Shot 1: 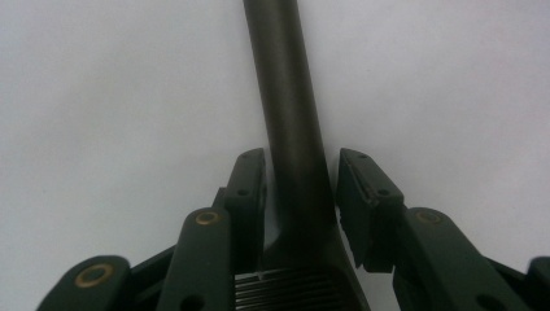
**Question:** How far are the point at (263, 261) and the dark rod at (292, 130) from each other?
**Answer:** 3.9 cm

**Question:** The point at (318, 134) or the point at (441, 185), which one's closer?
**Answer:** the point at (318, 134)

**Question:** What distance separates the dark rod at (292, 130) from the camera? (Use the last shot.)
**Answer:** 8.1 cm

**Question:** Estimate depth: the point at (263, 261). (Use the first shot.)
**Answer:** 8.3 cm

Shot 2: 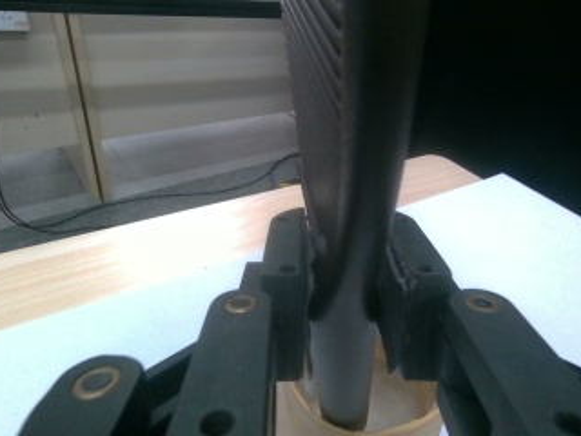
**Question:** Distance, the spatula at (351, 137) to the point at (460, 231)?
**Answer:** 35.8 cm

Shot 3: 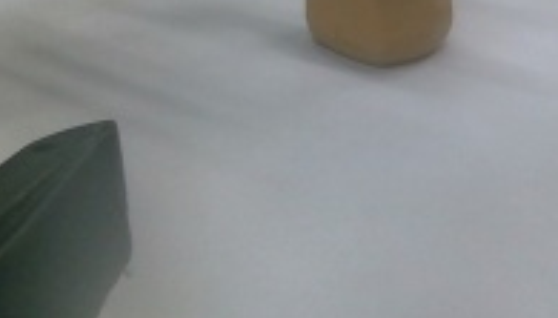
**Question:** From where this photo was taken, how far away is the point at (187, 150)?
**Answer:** 27.9 cm

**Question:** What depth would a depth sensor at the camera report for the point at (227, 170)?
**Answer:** 26.5 cm

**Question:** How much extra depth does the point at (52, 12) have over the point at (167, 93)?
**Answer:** 9.6 cm

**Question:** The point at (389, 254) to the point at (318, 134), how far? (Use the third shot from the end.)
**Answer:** 3.8 cm

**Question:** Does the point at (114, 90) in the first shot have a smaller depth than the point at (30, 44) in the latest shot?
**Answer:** yes

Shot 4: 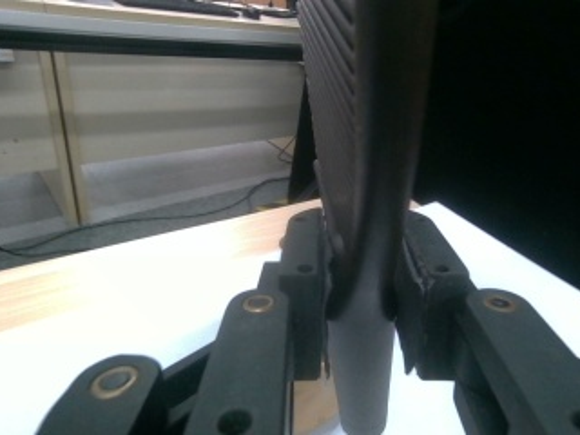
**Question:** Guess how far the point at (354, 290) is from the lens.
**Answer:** 7.9 cm

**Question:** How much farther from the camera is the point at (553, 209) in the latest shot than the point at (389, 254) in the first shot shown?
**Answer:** 94.1 cm

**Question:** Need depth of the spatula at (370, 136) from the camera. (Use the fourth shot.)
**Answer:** 5.6 cm

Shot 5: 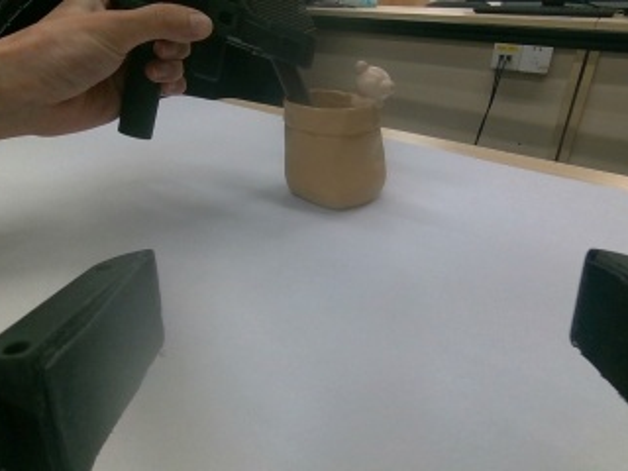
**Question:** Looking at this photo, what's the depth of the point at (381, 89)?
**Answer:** 30.8 cm

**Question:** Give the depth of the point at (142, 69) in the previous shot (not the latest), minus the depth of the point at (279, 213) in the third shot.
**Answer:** 108.0 cm

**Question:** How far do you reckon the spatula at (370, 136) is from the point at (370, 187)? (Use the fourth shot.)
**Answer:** 0.9 cm

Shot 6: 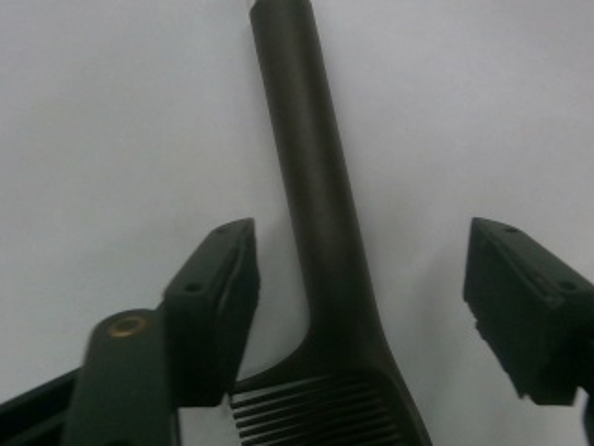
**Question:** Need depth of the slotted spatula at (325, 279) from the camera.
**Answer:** 10.8 cm

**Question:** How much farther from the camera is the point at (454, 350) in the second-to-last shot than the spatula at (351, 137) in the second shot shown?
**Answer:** 15.0 cm

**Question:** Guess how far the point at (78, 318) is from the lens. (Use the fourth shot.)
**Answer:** 32.7 cm

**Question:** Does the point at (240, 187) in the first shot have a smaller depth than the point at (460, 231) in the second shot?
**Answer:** yes

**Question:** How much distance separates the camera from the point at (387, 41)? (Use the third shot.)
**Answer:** 31.8 cm

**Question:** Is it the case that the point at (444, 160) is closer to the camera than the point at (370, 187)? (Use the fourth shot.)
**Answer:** no

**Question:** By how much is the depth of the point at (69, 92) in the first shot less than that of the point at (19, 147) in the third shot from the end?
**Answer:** 110.7 cm

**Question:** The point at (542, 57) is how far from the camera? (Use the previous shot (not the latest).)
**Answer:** 124.5 cm

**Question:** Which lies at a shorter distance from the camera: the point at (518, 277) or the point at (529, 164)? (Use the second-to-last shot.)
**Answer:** the point at (518, 277)

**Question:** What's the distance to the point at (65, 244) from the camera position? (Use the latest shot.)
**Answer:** 11.9 cm

